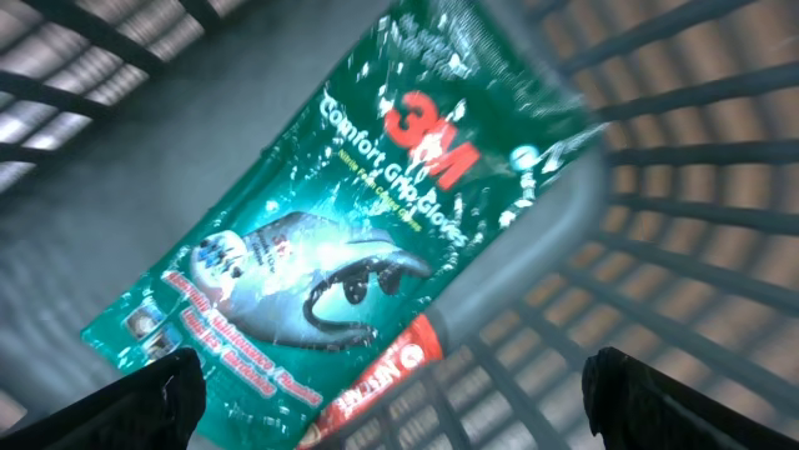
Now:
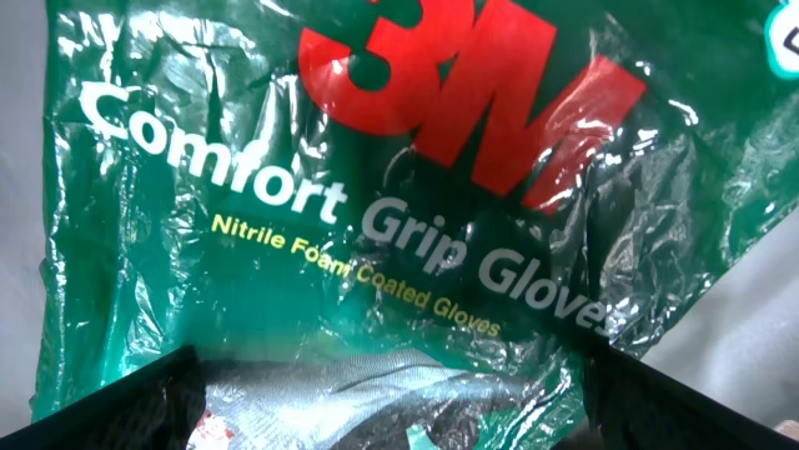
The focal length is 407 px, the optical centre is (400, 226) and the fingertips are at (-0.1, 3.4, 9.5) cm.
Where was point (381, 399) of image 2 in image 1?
[364, 254]
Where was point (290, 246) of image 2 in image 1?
[358, 170]
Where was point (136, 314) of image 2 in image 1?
[287, 179]
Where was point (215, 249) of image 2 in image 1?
[333, 161]
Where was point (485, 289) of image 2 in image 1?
[418, 209]
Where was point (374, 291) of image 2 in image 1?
[379, 198]
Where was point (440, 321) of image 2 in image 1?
[395, 218]
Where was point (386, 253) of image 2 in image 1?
[389, 185]
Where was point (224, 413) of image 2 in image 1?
[294, 240]
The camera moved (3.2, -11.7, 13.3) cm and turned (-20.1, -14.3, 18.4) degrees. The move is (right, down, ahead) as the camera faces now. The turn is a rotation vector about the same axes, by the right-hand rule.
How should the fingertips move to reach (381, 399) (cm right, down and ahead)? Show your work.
Same point in image 1: (364, 254)
Lens distortion: small
Without the rotation = (364, 254) rotated by (20.1, 14.3, -18.4) degrees = (453, 103)
Disparity in y = 103 - 399 = -296 px
Pixels from centre = 103 - 226 = -123 px
Depth = (focal length * move down - pixels from centre * move ahead) / disparity = (407 * (-11.7) - (-123) * 13.3) / (-296) = (-4761.9 - (-1635.9)) / (-296) = -3126 / (-296) = 10.6 cm
Right of the camera = (x - centre x) * depth / focal length = (381 - 400) * 10.6 / 407 = -0.5 cm
Down from the camera = (y - centre y) * depth / focal length = (399 - 226) * 10.6 / 407 = 4.5 cm
Offset = (right, down, depth) - fingertips = (-0.5, 4.5, 10.6) - (-0.1, 3.4, 9.5) = (-0.4, 1.1, 1.1) cm
Between the fingers? maybe
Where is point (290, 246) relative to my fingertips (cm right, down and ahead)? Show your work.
Same point in image 1: (358, 170)
Lens distortion: small
Without the rotation = (358, 170) rotated by (20.1, 14.3, -18.4) degrees = (418, 14)
Disparity in y = 14 - 246 = -232 px
Pixels from centre = 14 - 226 = -212 px
Depth = (focal length * move down - pixels from centre * move ahead) / disparity = (407 * (-11.7) - (-212) * 13.3) / (-232) = (-4761.9 - (-2819.6)) / (-232) = -1942.3 / (-232) = 8.4 cm
Right of the camera = (x - centre x) * depth / focal length = (290 - 400) * 8.4 / 407 = -2.3 cm
Down from the camera = (y - centre y) * depth / focal length = (246 - 226) * 8.4 / 407 = 0.4 cm
Offset = (right, down, depth) - fingertips = (-2.3, 0.4, 8.4) - (-0.1, 3.4, 9.5) = (-2.2, -3.0, -1.1) cm
Between the fingers? no
